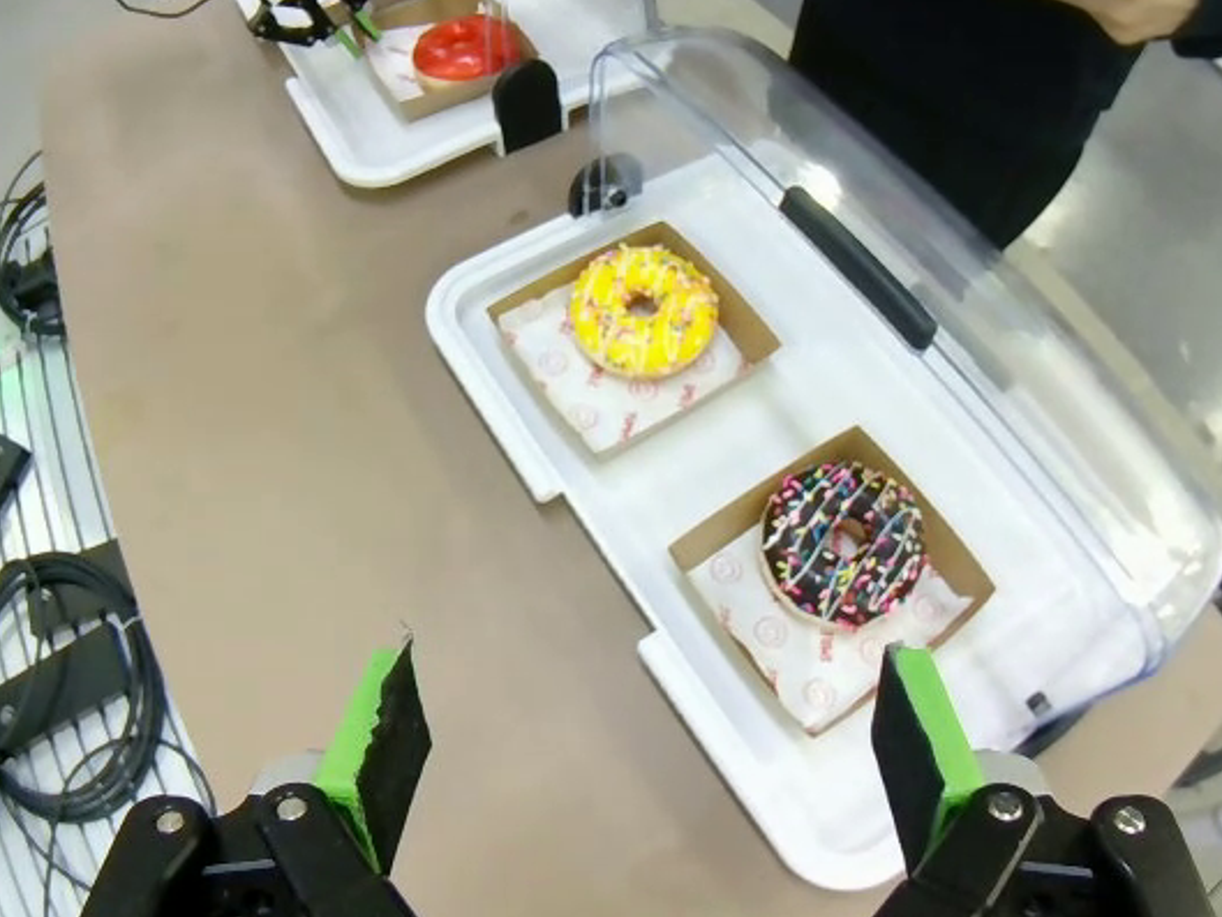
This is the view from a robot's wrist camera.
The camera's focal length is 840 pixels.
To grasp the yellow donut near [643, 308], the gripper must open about 9 cm.
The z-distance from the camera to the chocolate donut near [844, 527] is 45 cm.
